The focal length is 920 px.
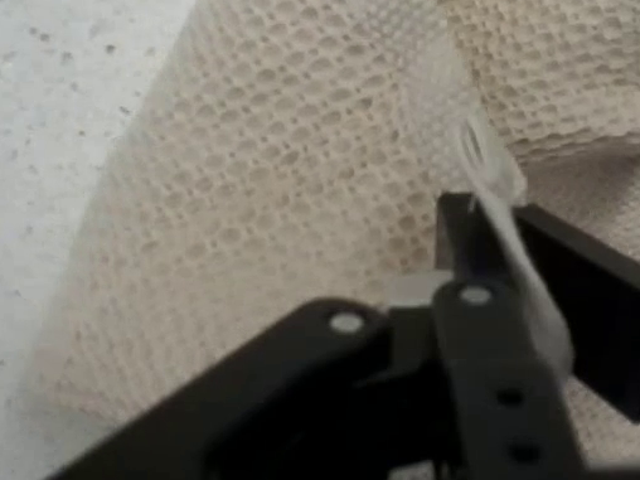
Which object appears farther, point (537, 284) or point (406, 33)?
point (406, 33)

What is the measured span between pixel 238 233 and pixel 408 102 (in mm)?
48

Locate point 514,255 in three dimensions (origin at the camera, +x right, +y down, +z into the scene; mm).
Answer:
(32, 2, 150)

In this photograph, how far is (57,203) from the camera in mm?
258

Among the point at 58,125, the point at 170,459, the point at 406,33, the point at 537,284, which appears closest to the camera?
the point at 170,459

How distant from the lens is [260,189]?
0.666ft

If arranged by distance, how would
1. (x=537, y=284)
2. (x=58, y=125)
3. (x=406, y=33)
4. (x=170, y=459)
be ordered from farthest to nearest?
(x=58, y=125) → (x=406, y=33) → (x=537, y=284) → (x=170, y=459)

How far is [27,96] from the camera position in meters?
0.248

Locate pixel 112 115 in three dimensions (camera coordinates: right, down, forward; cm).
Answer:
(-5.7, -3.5, 25.4)

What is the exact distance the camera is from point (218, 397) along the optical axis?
10.7 cm

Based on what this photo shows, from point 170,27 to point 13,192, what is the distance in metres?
0.063

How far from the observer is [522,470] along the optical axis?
8.7cm

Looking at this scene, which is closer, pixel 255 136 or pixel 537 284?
pixel 537 284

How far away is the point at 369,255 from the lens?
20.5 centimetres

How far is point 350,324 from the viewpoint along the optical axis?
0.121 m

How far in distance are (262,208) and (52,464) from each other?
12.4 centimetres

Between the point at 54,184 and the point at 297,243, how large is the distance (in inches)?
3.42

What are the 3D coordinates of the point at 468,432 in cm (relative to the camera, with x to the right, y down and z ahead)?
(1.5, 1.9, 9.2)

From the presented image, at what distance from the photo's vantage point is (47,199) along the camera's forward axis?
25.7 cm

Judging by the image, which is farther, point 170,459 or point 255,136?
point 255,136

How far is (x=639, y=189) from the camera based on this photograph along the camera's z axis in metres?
0.285

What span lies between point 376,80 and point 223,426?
11.2 cm

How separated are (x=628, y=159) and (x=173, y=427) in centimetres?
21.5
